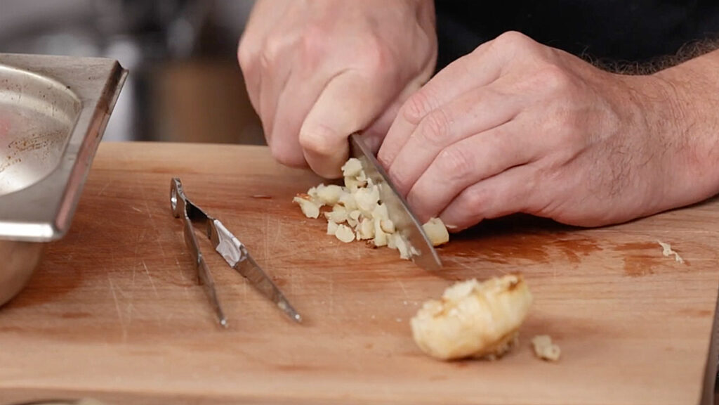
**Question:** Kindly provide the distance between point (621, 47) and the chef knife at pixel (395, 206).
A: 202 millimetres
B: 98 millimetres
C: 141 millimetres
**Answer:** A: 202 millimetres

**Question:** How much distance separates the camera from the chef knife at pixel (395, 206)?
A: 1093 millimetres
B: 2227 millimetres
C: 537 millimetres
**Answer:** C: 537 millimetres

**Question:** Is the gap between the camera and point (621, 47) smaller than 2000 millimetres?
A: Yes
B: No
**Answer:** A: Yes

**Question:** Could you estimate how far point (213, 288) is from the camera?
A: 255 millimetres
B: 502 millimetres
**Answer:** B: 502 millimetres

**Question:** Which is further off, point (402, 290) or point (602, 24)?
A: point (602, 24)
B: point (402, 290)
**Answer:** A: point (602, 24)

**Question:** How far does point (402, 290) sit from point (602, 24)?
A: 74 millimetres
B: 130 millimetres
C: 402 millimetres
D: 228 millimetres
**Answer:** D: 228 millimetres

